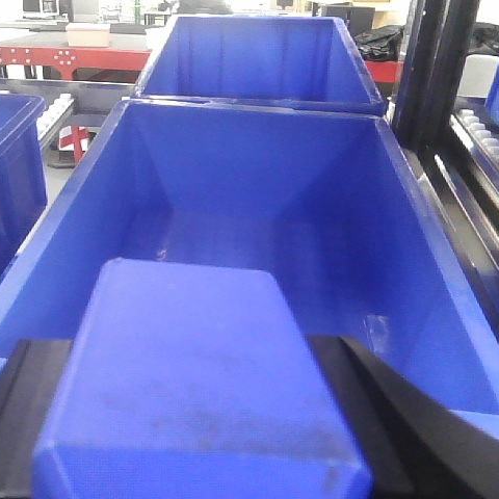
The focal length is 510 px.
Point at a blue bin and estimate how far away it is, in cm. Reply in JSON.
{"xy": [298, 62], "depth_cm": 108.3}
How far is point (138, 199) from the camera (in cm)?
76.8
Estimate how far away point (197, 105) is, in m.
0.698
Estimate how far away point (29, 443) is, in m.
0.075
